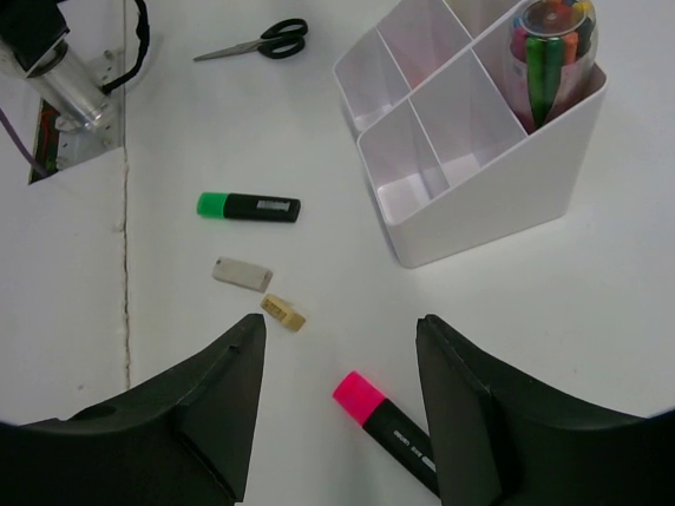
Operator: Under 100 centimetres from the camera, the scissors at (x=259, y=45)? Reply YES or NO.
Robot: YES
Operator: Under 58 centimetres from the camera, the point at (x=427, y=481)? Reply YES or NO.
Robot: YES
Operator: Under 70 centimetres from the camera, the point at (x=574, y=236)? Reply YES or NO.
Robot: YES
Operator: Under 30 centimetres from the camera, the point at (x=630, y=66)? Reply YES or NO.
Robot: NO
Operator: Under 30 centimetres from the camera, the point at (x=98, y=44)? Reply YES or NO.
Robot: NO
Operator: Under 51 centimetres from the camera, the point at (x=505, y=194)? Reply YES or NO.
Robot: YES
